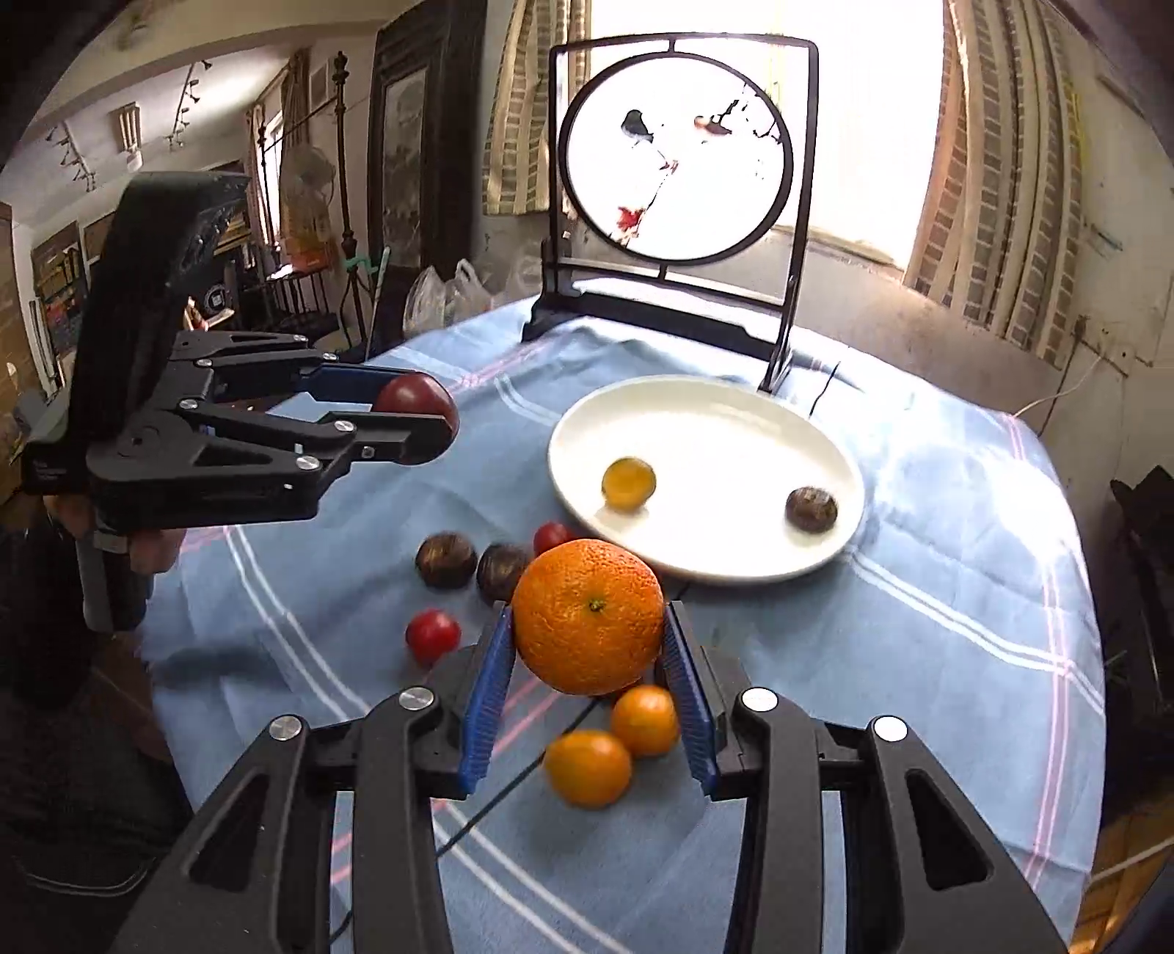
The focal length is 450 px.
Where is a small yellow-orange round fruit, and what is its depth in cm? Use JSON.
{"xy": [628, 483], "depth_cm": 31.4}
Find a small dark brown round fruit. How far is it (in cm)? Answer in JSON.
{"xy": [811, 508], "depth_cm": 30.9}
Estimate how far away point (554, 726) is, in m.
0.21
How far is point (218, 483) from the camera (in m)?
0.09
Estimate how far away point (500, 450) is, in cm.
39.9
